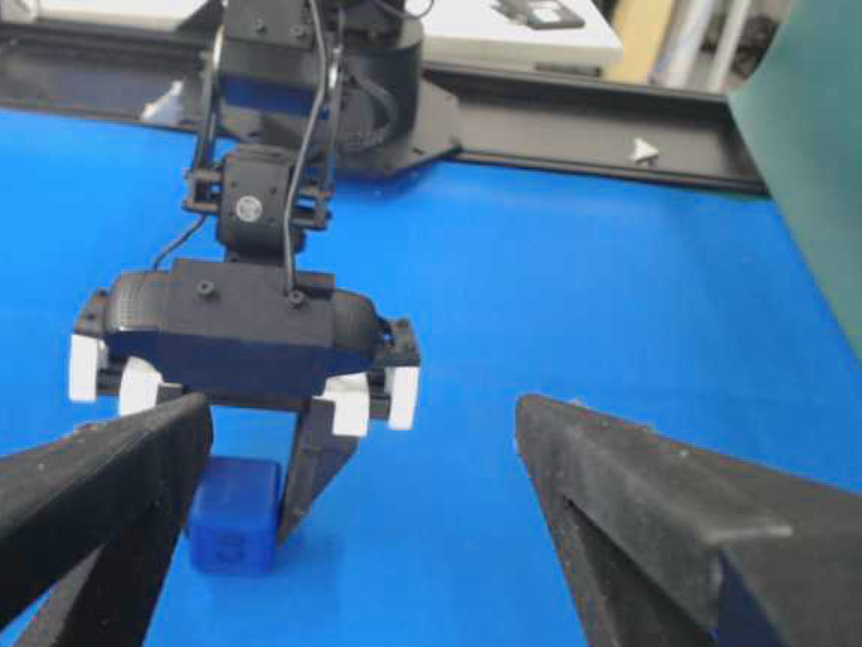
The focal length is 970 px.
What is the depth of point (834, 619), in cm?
7.8
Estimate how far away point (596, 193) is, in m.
0.765
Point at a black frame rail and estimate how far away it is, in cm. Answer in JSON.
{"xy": [578, 90], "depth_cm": 87.6}
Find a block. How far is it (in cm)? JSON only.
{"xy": [236, 516], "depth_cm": 42.1}
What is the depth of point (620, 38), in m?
2.409
